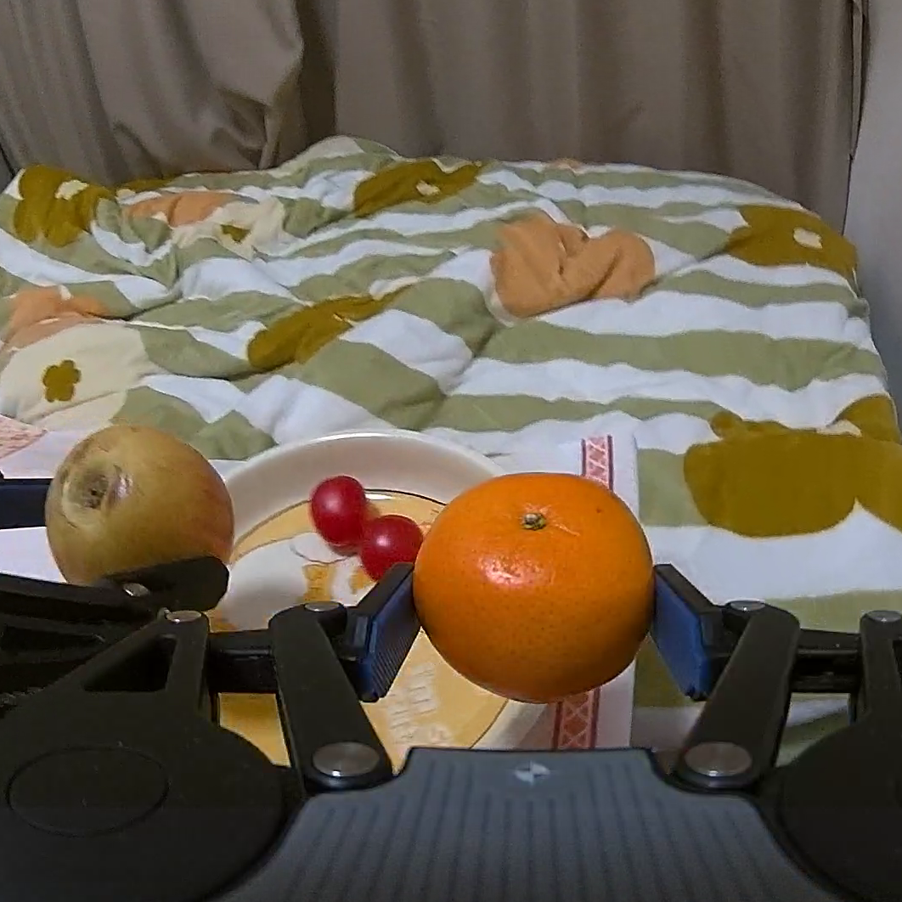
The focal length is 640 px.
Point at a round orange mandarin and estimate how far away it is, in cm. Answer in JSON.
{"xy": [532, 583], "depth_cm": 11.6}
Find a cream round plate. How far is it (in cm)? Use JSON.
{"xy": [282, 469], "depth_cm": 30.9}
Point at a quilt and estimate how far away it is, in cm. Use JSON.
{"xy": [436, 301], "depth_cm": 72.6}
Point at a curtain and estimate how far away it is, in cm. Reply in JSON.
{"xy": [436, 29], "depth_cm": 111.6}
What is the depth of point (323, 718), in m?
0.065
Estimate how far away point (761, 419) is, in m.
0.612
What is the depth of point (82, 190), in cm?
93.1
